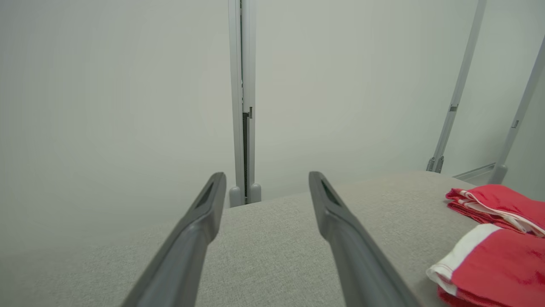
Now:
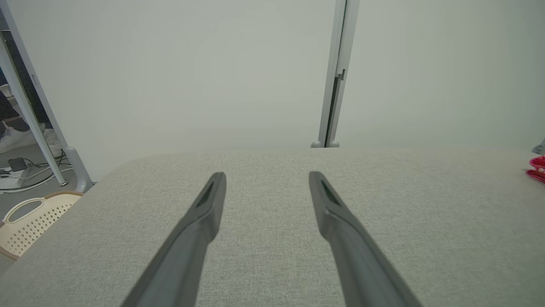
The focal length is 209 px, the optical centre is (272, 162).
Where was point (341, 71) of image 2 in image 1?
[248, 109]
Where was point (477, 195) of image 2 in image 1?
[418, 258]
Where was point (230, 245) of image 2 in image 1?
out of view
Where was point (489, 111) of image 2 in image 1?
[389, 134]
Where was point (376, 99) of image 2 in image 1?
[290, 135]
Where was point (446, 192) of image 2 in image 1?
hidden
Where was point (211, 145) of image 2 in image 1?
[89, 215]
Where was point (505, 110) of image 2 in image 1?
[401, 132]
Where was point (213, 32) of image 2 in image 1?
[67, 67]
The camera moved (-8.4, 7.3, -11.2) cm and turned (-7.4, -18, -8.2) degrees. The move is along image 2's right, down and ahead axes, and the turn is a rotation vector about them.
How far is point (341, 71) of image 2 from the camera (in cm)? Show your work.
In image 1: (248, 109)
Lens distortion: small
Corrected for the turn = (248, 109) rotated by (7.4, 18, 8.2) degrees = (325, 79)
Disparity in x = 325 - 341 = -16 px
Pixels from centre = 325 - 272 = 53 px
Depth = (focal length * move right - pixels from centre * move ahead) / disparity = (209 * (-8.4) - 53 * (-11.2)) / (-16) = (-1755.6 - (-593.6)) / (-16) = -1162 / (-16) = 72.6 cm
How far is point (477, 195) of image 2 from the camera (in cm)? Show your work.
In image 1: (418, 258)
Lens distortion: too large to triangulate
Depth: about 32.6 cm
